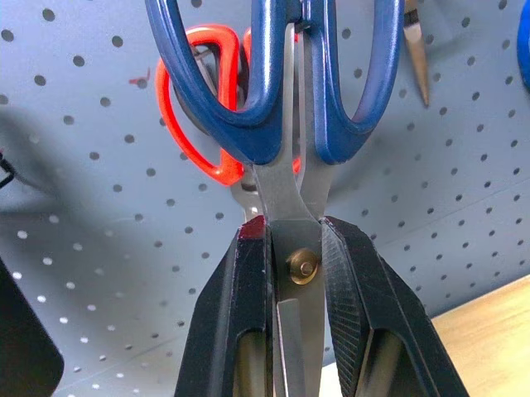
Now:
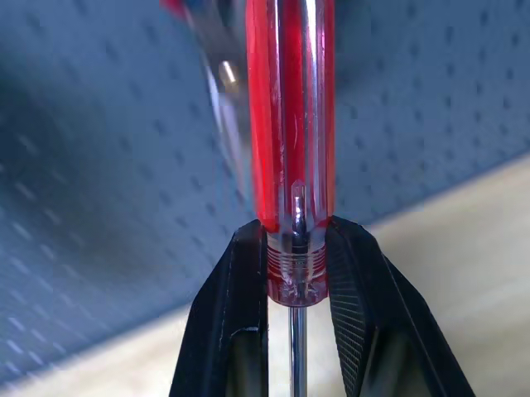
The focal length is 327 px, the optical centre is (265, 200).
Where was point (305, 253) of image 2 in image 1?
moved
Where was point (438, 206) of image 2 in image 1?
[460, 310]
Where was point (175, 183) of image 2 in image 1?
hidden
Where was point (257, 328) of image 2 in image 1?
on the gripper
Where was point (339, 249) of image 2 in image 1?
on the gripper
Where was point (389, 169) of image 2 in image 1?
[409, 273]
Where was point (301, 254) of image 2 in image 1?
moved
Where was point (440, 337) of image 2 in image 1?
on the gripper
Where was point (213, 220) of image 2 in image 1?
hidden
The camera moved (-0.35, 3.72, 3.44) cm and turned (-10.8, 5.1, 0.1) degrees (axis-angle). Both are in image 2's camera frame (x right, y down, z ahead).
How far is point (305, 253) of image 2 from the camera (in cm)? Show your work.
In image 1: it moved, so can't triangulate
Depth by eye ≈ 9.1 cm
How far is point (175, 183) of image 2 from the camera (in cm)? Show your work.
In image 1: hidden, so can't triangulate
Depth by eye ≈ 25.3 cm
